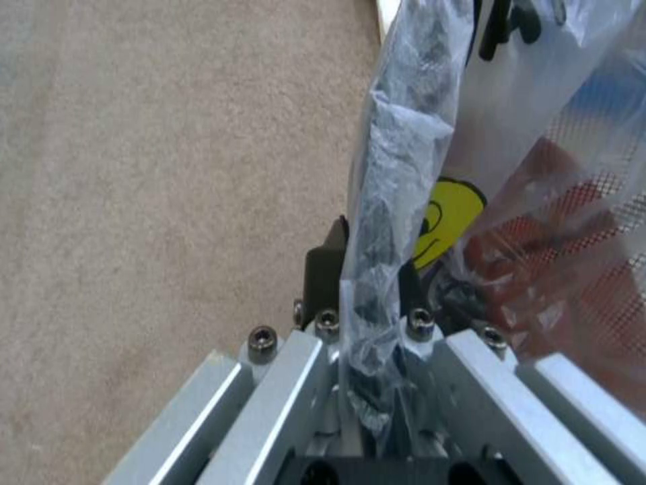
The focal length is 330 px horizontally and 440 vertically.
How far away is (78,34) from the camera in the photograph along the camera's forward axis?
0.43 metres

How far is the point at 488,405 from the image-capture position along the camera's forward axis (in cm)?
6.8

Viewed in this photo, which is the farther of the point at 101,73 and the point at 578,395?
the point at 101,73

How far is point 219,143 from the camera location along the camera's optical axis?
1.307ft

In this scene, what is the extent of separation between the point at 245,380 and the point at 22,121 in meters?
0.48

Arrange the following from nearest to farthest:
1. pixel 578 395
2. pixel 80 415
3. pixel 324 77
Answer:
pixel 578 395, pixel 80 415, pixel 324 77

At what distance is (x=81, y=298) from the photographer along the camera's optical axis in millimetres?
335

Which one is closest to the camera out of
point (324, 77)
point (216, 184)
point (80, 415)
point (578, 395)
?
point (578, 395)

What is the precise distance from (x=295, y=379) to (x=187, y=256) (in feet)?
1.03

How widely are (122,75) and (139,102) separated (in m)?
0.04

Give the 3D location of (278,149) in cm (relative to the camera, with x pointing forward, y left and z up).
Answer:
(40.4, 5.6, 8.5)

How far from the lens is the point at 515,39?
0.10 metres

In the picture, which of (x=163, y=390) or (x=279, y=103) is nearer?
(x=163, y=390)

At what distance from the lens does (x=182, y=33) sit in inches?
17.48

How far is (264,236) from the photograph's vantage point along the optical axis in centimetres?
37.1

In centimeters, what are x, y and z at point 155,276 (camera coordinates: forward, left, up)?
(34.7, 18.0, -2.8)

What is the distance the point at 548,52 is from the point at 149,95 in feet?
1.43

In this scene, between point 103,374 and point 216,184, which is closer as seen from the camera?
point 103,374

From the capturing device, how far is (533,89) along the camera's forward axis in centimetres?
11.0

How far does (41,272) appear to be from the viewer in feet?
1.12

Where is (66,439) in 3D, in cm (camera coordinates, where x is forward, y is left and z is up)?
(30.1, 24.1, -13.9)

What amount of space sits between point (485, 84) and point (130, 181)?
385mm

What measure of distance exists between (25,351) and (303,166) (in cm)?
32.0
